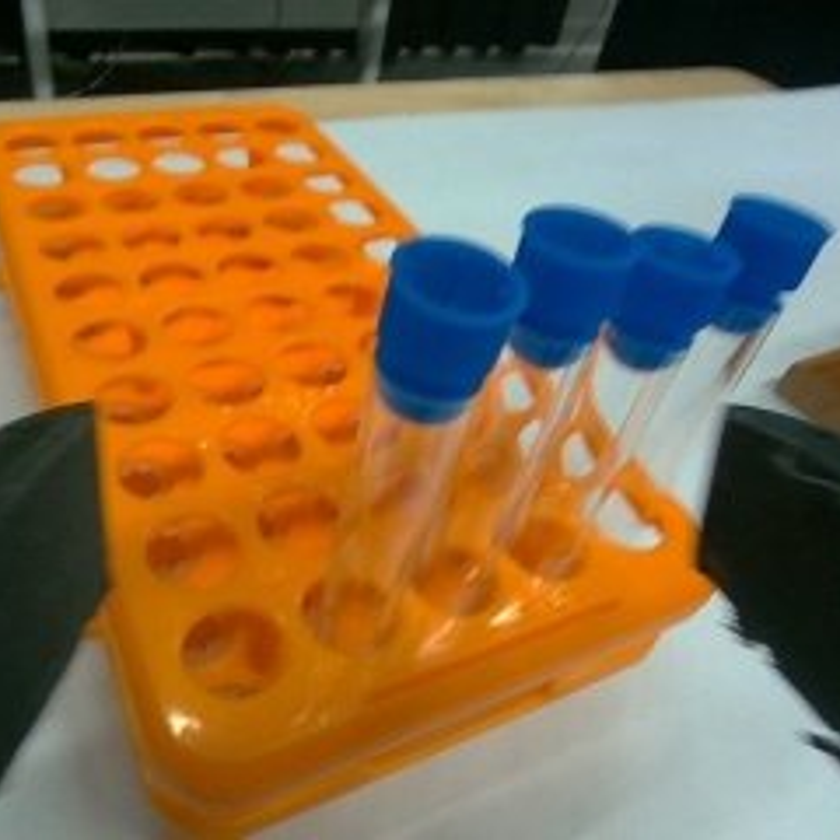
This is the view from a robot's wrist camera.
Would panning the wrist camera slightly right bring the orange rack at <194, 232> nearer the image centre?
no

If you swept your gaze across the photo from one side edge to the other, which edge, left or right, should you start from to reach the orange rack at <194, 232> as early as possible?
left

